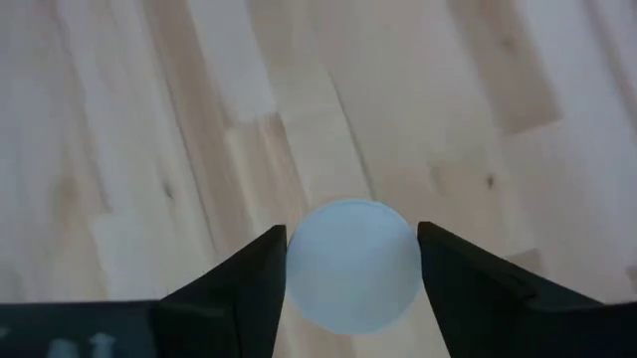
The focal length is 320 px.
Query: Which is the more faraway one, point x=21, y=188 or the round white cap @ x=350, y=266?
Result: point x=21, y=188
Query: Is the gap between the camera and point x=140, y=34 smaller than 20 inches? Return a boolean.
Result: true
Query: Estimate depth: point x=575, y=161. No need to be exact.
Result: around 8 inches
Query: Point x=253, y=184 is it farther from camera than point x=310, y=291? Return a boolean.
Result: true
Query: Is point x=109, y=291 nearer the camera than point x=603, y=211, or is it the reverse?
Result: point x=603, y=211
Query: how far between point x=140, y=34 and point x=109, y=291
No need to be exact.
Result: around 8 inches
Query: Length of the straight line joining point x=310, y=291 and point x=21, y=188? No need to be exact.
Result: around 12 inches
